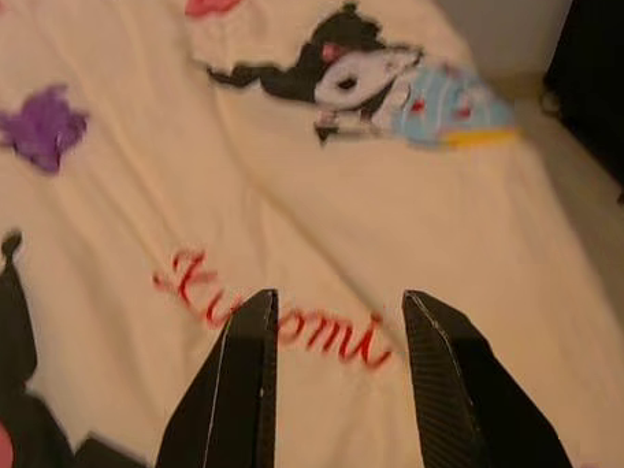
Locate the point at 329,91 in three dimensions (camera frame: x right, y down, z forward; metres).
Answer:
(0.013, -0.115, 0.453)

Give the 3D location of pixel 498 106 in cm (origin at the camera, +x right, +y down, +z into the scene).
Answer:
(13.1, -9.0, 39.8)

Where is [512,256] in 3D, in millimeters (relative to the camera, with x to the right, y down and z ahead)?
(118, 14, 336)

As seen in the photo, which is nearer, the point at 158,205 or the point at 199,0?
the point at 158,205

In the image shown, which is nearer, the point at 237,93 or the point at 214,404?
the point at 214,404

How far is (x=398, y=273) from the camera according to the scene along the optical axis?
0.331 m

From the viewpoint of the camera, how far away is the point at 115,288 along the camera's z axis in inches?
12.57

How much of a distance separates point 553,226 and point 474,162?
0.213 ft

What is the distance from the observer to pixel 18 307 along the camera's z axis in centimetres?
30.8

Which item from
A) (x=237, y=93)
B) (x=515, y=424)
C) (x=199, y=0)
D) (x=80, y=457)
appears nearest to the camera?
(x=515, y=424)

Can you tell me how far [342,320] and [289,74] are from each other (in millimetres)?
261

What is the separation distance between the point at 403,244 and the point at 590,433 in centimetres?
13.9

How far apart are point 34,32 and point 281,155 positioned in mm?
352

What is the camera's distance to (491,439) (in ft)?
0.239

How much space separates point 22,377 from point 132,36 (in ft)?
1.285

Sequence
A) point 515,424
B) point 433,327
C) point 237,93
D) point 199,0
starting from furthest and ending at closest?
point 199,0
point 237,93
point 433,327
point 515,424

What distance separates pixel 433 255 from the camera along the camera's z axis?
33.9cm

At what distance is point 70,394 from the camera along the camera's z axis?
10.96 inches

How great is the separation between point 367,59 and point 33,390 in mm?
355

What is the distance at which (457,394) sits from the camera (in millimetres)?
83

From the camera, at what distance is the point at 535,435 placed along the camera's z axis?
0.073 m

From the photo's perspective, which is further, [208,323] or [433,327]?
[208,323]

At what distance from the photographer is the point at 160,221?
14.23 inches
